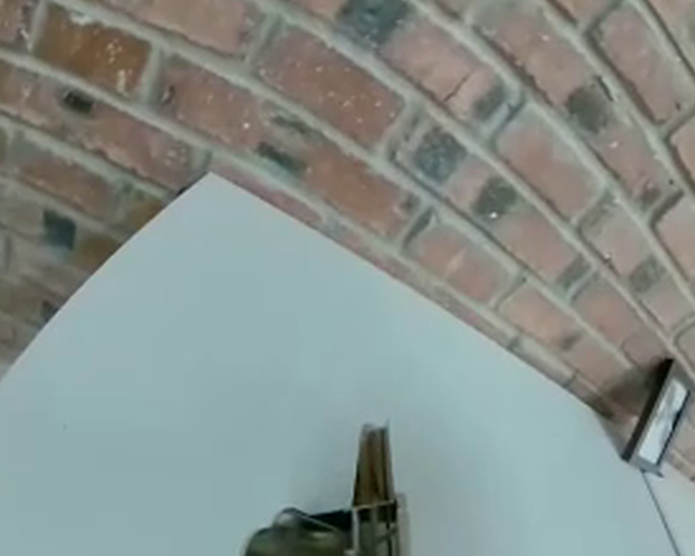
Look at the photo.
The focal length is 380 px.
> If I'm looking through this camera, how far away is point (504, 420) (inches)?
About 11.7 in.
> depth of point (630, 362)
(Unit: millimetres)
Somewhere near 415 mm.
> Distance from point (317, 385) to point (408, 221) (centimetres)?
I get 18.8 cm.
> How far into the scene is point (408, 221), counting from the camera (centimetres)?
34.5 cm.
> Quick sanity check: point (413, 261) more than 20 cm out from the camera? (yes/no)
yes
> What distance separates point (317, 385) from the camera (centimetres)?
Point (317, 385) sits about 21.1 cm away.
